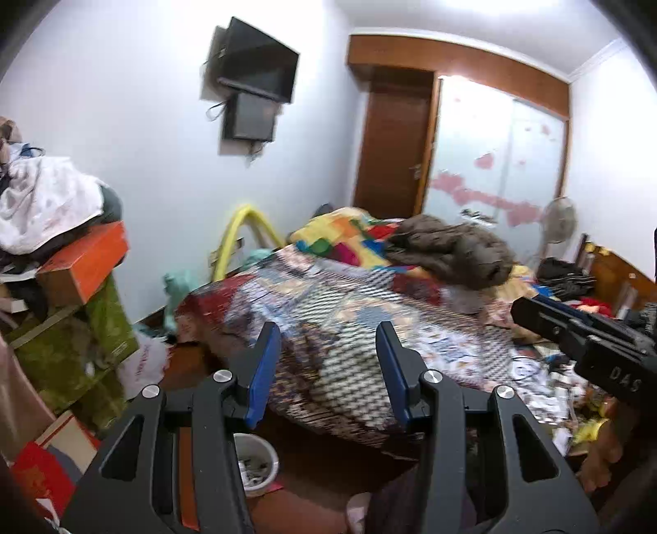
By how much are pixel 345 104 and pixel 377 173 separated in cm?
100.5

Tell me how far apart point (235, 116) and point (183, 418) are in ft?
4.791

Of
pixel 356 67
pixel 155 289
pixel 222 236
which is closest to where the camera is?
pixel 155 289

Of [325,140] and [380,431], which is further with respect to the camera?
[325,140]

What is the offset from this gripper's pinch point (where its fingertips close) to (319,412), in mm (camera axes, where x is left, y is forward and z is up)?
(24, 420, -333)

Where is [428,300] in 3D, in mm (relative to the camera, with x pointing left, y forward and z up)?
(-379, 899, -134)

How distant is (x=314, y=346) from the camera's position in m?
0.603

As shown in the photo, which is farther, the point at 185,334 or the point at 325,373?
the point at 185,334

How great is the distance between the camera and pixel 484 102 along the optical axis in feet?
5.777

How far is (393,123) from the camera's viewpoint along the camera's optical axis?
2.750 m

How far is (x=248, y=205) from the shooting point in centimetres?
161.9

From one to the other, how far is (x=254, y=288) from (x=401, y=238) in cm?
70.4

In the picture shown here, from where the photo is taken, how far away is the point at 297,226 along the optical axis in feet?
7.703

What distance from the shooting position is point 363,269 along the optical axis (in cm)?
103.1

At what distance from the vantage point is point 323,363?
1.888 feet

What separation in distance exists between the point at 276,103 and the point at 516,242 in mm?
2533

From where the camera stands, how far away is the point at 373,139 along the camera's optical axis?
9.636 ft

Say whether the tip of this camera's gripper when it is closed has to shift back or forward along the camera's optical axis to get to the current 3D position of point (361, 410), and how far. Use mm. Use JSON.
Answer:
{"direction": "forward", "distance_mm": 390}

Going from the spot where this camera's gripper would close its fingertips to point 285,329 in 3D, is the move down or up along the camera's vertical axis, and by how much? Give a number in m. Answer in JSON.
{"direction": "down", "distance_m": 0.127}

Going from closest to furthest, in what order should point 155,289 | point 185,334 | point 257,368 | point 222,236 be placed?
1. point 257,368
2. point 185,334
3. point 155,289
4. point 222,236

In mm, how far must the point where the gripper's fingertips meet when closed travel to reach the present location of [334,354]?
495

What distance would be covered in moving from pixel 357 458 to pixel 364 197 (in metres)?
3.035

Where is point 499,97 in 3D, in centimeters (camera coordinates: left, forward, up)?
(-170.8, 166.3, 167.8)

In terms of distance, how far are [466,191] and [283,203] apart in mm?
1763

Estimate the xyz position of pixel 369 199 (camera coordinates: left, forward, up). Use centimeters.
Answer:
(-53.9, 323.9, 85.9)

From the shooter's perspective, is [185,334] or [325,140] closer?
[185,334]

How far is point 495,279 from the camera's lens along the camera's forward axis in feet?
2.532
